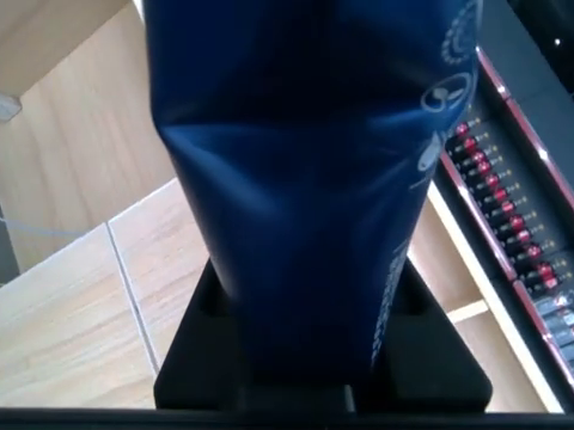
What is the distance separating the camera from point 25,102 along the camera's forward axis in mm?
1132

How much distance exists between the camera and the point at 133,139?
39.10 inches

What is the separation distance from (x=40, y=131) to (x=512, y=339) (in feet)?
4.070

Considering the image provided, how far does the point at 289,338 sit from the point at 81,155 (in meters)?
1.140

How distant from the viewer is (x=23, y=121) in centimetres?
112.9

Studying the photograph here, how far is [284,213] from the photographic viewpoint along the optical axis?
0.176 feet

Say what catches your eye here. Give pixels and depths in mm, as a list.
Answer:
- blue bottle [297,155]: 50 mm

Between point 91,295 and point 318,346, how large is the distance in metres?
0.399

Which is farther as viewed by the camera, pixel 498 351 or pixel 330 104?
pixel 498 351

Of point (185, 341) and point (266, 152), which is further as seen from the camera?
point (185, 341)

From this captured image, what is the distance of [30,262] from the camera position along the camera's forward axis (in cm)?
108.2

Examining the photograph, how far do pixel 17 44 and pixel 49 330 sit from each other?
92.4 cm

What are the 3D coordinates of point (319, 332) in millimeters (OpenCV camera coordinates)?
(5, 19, 65)

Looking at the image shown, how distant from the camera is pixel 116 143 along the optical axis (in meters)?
1.009

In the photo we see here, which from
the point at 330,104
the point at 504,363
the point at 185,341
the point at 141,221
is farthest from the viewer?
the point at 504,363

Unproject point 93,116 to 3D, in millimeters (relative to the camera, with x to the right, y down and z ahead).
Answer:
(-525, -268, 1044)

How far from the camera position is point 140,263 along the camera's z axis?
382mm

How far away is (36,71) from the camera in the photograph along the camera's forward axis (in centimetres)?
108.6
